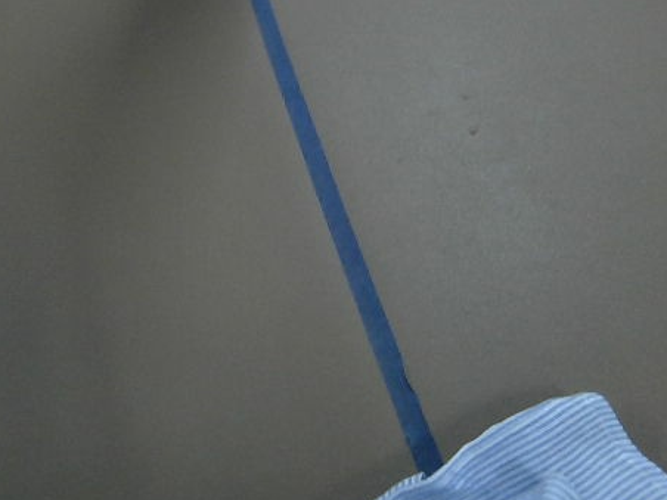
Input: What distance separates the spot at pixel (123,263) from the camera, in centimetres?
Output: Around 31 cm.
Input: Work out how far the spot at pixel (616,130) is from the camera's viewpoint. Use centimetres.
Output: Around 31 cm.
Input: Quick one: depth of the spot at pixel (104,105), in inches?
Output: Around 14 in.
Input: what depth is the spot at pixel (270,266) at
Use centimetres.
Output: Around 30 cm.
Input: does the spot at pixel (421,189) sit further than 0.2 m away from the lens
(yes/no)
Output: Yes.
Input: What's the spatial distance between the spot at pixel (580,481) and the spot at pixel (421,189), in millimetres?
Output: Around 138 mm.
